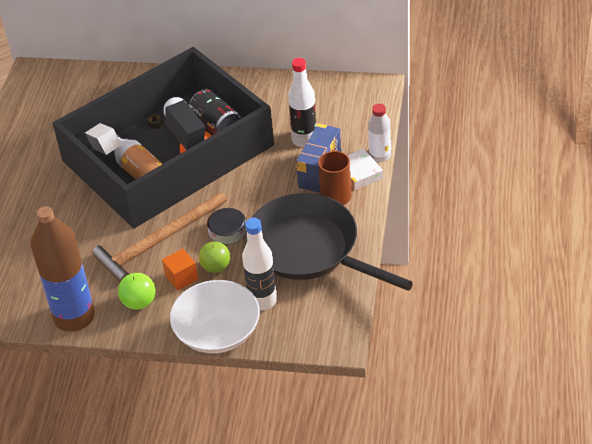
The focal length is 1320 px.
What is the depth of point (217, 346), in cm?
267.4
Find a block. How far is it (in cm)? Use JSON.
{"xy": [184, 124], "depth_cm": 293.8}
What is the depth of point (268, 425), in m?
3.389
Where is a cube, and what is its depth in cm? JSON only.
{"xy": [179, 269], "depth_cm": 276.1}
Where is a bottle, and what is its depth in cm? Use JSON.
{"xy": [379, 134], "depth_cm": 296.4}
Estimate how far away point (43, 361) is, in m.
3.579
